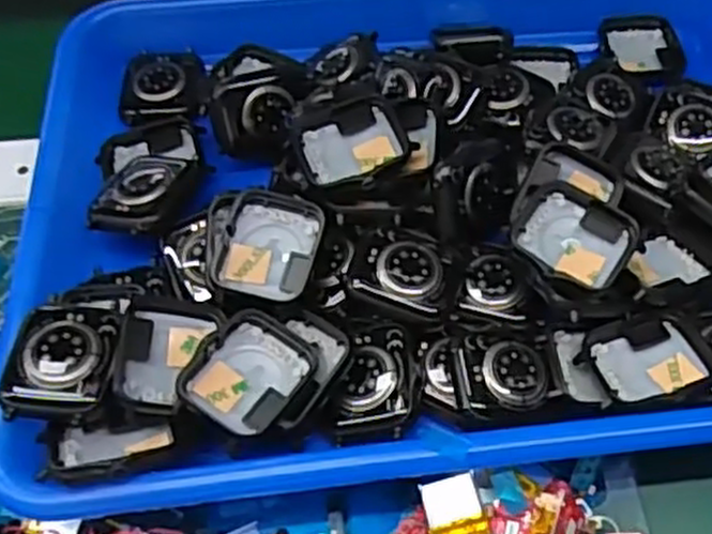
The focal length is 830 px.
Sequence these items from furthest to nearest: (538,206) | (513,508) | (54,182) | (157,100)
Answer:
(157,100) → (54,182) → (538,206) → (513,508)

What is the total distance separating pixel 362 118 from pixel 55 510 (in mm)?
178

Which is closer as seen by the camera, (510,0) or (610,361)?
(610,361)

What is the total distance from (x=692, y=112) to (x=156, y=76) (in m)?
0.24

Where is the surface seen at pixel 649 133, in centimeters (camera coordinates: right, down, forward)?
(12.8, -5.8, 34.9)

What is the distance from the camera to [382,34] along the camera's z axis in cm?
42.2

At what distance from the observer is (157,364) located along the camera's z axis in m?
0.30

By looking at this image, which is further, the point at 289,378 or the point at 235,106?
the point at 235,106

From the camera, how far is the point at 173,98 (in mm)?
391

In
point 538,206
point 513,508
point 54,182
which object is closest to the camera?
point 513,508

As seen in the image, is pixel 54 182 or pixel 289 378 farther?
pixel 54 182

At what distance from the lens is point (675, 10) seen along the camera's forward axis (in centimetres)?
40.3

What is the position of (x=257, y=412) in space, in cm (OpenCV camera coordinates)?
(-3.3, 4.9, 28.5)

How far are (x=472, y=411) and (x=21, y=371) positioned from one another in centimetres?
15.2

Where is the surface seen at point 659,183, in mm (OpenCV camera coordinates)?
(122, -34, 323)

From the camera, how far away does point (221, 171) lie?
36.4 cm

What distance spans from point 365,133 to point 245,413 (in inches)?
4.72

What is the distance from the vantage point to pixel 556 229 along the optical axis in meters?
0.31

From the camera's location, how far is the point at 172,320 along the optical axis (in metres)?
0.31

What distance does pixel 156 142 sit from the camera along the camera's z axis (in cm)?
37.7

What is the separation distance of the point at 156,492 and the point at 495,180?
0.548 ft

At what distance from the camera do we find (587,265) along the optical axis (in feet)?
0.98

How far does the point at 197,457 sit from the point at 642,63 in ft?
0.90
